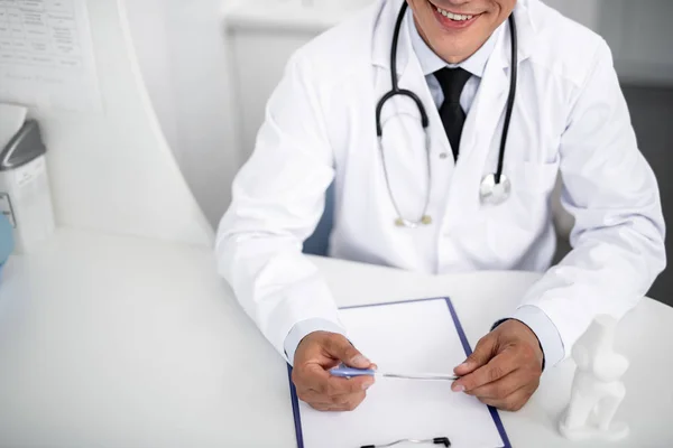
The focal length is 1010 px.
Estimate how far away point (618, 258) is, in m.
1.223
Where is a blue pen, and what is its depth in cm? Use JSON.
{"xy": [389, 374], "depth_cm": 109.1}
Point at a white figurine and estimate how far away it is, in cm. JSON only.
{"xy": [596, 386], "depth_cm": 100.4}
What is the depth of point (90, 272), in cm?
133.0
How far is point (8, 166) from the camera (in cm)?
132.0
